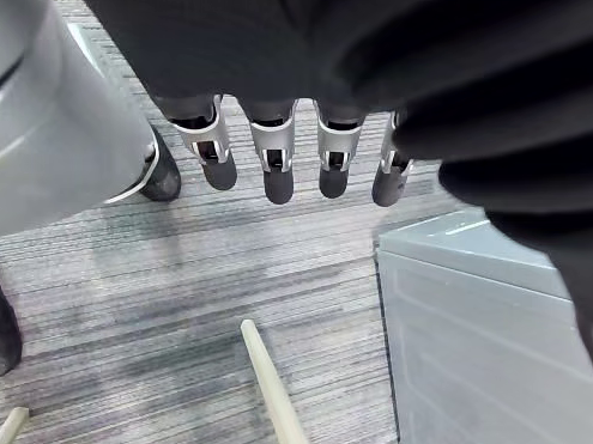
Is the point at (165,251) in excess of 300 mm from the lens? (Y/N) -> Y.
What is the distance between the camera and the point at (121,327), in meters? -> Its depth is about 0.557 m.
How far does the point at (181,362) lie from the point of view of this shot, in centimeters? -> Maybe 58.2 cm.
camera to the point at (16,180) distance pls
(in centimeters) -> That's 15.6 cm.
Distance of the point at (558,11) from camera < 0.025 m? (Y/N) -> N.
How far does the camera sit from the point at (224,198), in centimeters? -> 57.0 cm from the camera.
